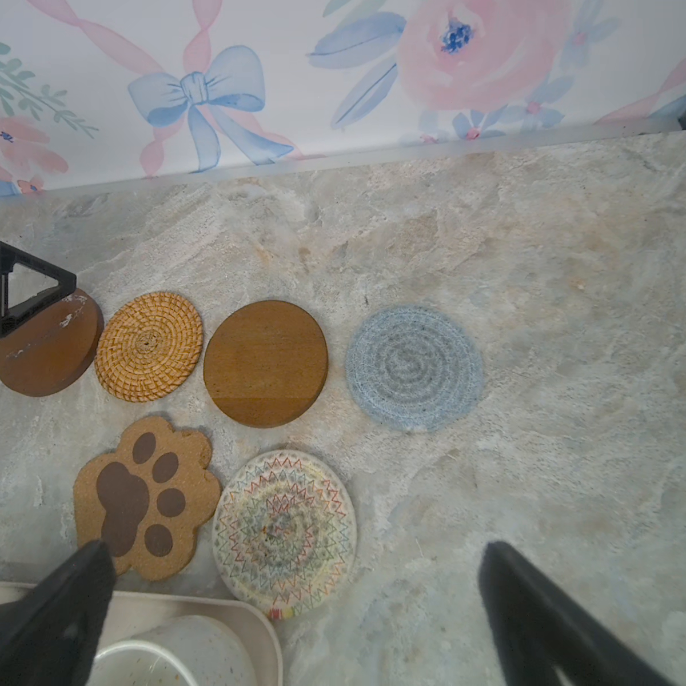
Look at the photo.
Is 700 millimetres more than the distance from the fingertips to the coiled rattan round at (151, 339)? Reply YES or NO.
YES
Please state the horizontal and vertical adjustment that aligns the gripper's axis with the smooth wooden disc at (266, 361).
22 millimetres left, 75 millimetres down
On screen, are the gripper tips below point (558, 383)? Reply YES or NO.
YES
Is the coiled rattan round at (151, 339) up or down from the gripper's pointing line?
down
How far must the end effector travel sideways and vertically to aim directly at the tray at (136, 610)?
112 millimetres left, 201 millimetres down
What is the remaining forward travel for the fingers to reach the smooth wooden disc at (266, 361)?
229 millimetres
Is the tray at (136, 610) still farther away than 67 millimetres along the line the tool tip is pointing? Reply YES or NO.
YES
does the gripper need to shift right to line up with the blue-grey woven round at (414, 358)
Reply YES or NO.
YES
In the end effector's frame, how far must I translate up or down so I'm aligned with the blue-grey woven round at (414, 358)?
65 millimetres down
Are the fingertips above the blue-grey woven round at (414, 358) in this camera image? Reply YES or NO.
NO
